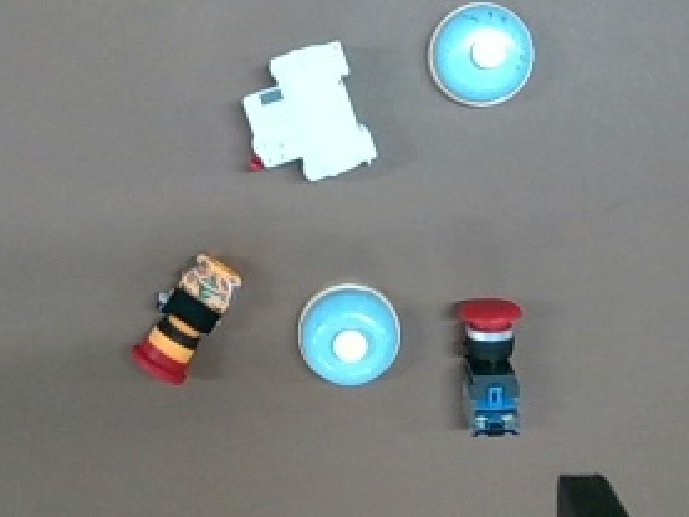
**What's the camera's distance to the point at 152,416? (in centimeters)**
about 62.8 cm

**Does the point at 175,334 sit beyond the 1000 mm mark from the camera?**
nope

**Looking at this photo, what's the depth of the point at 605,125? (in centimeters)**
about 60.2 cm

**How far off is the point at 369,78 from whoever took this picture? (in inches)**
about 23.5 in

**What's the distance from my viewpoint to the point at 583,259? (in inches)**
about 24.2 in

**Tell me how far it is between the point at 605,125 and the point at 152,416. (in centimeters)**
about 34.1 cm

